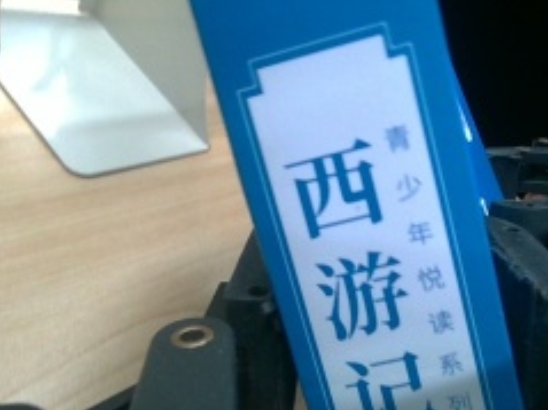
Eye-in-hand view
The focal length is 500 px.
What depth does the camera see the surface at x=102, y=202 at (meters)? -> 0.252 m.
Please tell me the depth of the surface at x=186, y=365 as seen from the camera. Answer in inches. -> 2.6 in.
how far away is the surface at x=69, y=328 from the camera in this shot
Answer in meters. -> 0.201 m.
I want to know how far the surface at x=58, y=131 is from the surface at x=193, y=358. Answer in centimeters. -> 23.3 cm.
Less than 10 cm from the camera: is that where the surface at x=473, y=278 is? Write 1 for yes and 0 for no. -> 1
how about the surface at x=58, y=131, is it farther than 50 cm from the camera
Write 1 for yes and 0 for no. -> 0
